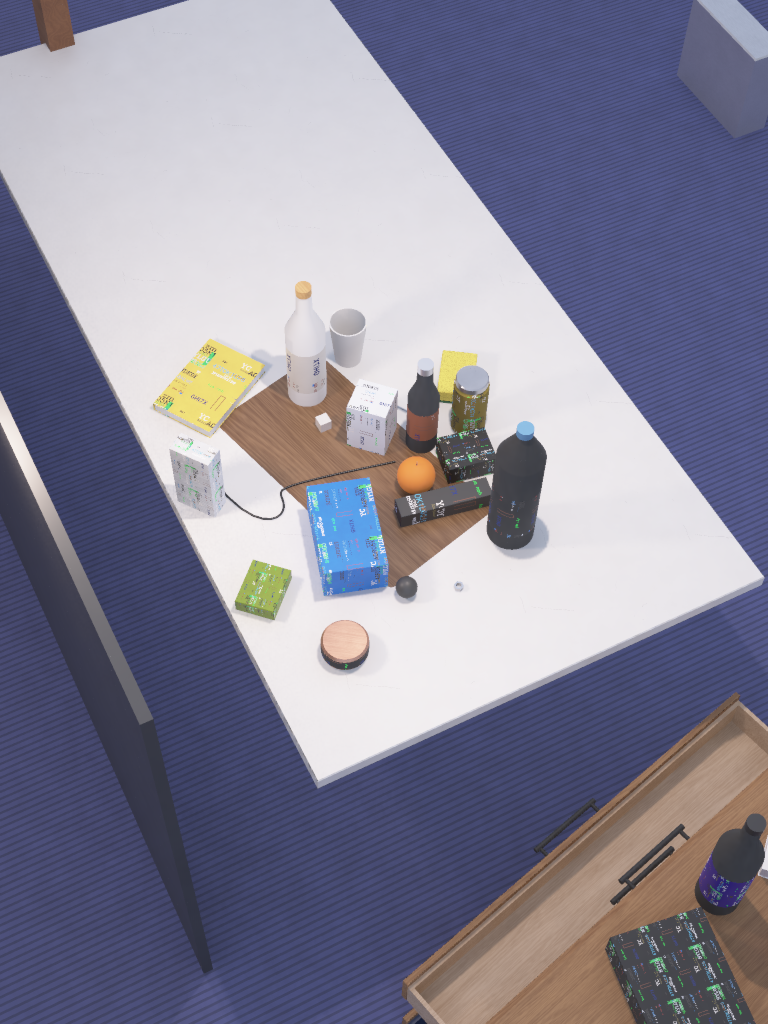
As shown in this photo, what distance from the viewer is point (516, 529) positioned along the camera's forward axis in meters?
2.765

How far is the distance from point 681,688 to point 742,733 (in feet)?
1.019

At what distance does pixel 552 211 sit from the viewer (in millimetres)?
4175

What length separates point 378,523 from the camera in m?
2.757

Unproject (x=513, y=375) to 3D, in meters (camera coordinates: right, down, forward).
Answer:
(0.257, -0.271, 3.052)

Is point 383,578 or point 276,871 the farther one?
point 276,871

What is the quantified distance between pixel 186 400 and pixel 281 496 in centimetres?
28.7

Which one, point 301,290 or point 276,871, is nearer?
point 301,290

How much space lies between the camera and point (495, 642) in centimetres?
271.1

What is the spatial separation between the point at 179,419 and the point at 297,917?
1.016 meters

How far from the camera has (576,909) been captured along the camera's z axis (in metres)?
2.856

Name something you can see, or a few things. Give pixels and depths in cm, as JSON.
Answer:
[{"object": "ball", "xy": [406, 587], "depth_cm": 272.9}]

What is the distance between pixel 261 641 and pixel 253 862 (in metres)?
0.643

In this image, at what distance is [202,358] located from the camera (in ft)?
9.961

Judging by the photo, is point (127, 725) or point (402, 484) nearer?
point (127, 725)

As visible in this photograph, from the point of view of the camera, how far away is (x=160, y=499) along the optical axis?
362.1 centimetres

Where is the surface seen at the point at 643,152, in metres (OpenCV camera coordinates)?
(0.728, -1.009, 4.311)

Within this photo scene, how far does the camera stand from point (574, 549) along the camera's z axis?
9.264ft
